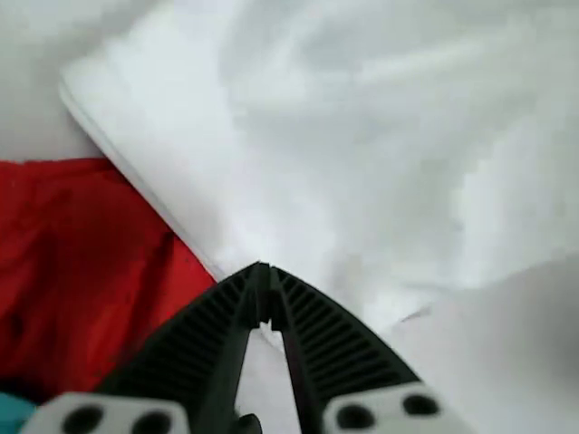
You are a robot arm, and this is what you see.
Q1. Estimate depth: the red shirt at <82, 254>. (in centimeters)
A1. Roughly 17.3 cm

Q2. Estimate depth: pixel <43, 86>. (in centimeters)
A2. Roughly 14.0 cm

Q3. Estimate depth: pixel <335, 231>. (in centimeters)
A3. Roughly 17.5 cm

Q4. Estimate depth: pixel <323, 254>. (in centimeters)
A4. Roughly 17.9 cm

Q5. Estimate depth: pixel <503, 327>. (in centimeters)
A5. Roughly 19.4 cm

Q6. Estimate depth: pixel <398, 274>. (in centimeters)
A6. Roughly 18.4 cm

